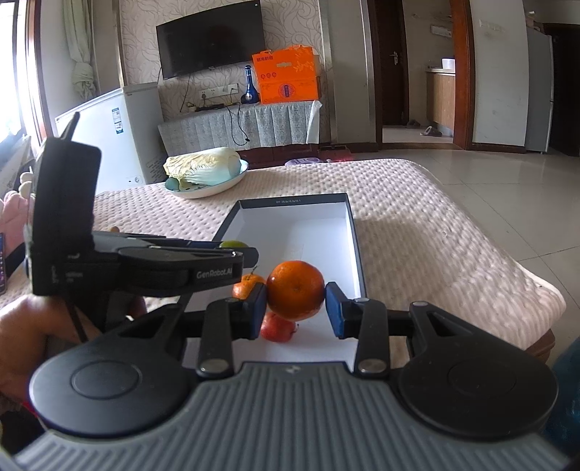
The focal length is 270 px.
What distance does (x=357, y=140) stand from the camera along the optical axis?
7.130ft

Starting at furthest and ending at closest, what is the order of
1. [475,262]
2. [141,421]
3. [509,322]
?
[475,262] → [509,322] → [141,421]

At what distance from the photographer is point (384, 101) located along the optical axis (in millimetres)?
3055

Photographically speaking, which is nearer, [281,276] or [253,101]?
[281,276]

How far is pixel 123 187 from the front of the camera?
1779 millimetres

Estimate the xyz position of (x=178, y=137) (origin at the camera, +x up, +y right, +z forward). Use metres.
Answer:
(0.638, -0.865, 1.815)

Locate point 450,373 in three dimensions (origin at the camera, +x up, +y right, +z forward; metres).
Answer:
(-0.035, 0.036, 0.047)

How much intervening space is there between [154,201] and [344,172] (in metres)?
0.44

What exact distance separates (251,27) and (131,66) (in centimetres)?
116.8

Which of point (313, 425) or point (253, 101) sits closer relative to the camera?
point (313, 425)

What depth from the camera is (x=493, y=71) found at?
67.63 inches

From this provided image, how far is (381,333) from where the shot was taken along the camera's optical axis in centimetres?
7.1

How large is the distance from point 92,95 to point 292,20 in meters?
1.97

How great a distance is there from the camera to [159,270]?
4.81 inches

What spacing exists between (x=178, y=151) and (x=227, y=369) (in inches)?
82.81

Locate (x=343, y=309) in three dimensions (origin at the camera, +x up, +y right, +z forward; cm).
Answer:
(-3.3, 1.9, 9.8)

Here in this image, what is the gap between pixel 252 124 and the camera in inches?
69.12

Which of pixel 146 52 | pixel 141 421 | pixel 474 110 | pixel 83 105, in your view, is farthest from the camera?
pixel 474 110

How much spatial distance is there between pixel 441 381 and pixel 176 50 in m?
2.45

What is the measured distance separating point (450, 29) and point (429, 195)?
11.963ft

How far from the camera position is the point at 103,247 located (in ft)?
0.38

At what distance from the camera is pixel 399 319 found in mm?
85
